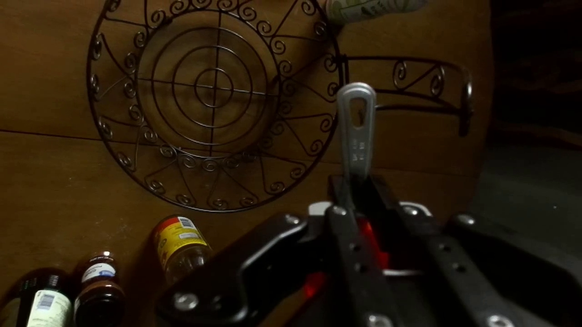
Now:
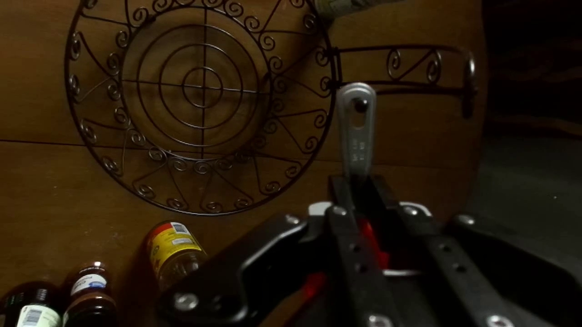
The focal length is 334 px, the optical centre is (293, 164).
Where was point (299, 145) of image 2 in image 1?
[305, 147]
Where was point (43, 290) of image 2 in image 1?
[55, 277]
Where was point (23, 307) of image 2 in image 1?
[37, 291]
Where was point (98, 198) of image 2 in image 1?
[110, 190]
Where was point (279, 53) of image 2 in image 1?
[289, 57]
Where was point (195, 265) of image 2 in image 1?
[201, 259]
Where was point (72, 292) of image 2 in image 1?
[83, 280]
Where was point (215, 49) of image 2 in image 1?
[227, 51]
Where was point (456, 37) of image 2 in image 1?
[463, 46]
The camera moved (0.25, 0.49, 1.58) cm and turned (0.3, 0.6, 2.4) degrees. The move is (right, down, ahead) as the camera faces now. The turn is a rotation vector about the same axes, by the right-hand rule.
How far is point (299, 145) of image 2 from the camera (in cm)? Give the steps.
Same point in image 1: (305, 147)
Lens distortion: small
Corrected for the turn = (305, 147) rotated by (-0.3, -0.6, -2.4) degrees = (301, 148)
Disparity in y = 148 − 145 = 3 px, too small to triangulate
Depth ≈ 50.0 cm
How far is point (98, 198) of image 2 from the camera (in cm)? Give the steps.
Same point in image 1: (110, 190)
Lens distortion: small
Corrected for the turn = (110, 190) rotated by (-0.3, -0.6, -2.4) degrees = (107, 200)
Disparity in x = 107 − 98 = 9 px, too small to triangulate
Depth ≈ 43.5 cm
